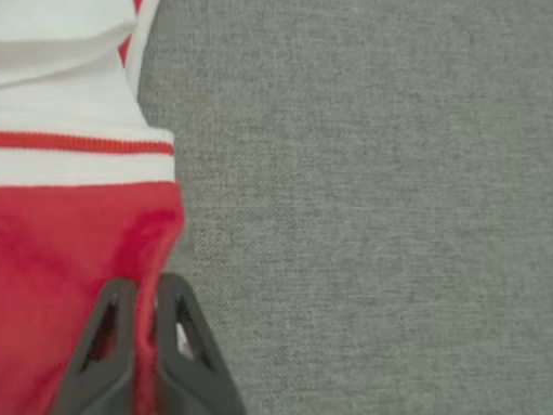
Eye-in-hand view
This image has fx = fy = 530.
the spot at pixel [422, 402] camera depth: 148 mm
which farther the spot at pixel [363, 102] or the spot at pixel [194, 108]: the spot at pixel [363, 102]
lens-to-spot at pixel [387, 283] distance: 154 mm
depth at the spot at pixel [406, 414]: 146 mm
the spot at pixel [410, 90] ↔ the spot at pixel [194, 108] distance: 67 mm
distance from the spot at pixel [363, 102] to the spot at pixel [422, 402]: 84 mm
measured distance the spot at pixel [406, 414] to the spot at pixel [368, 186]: 61 mm
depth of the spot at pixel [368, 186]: 161 mm
